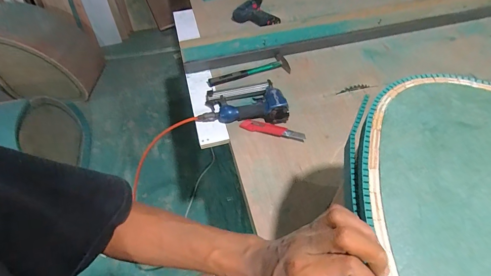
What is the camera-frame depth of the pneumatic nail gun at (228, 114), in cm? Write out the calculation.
Edge pixels: (196, 117), (288, 117)
Real size across the line of sight: about 26.8 cm
Apparent size = 288 - 196 = 92 px
Focal length: about 290 px
Depth = focal length * real size / apparent size = 290 * 26.8 / 92 = 84.5 cm
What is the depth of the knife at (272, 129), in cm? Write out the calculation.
Edge pixels: (240, 123), (305, 136)
Real size across the line of sight: about 18.8 cm
Apparent size = sqrt((305 - 240)^2 + (136 - 123)^2) = 66 px
Depth = focal length * real size / apparent size = 290 * 18.8 / 66 = 82.6 cm
